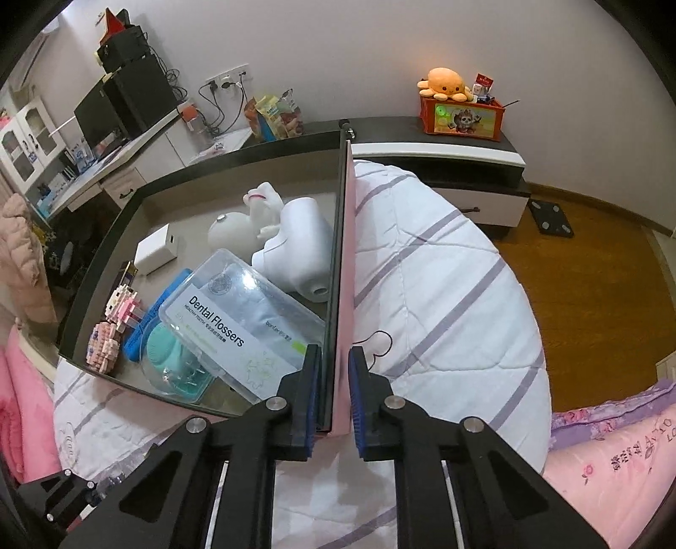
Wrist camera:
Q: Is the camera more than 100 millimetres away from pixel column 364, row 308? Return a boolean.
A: true
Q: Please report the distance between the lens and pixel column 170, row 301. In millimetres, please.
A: 122 millimetres
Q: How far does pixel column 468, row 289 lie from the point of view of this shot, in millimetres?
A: 164 millimetres
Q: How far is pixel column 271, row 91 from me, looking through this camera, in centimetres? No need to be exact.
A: 93 centimetres
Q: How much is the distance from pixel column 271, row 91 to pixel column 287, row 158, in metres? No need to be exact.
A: 1.08 metres
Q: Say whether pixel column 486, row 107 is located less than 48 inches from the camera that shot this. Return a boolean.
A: true
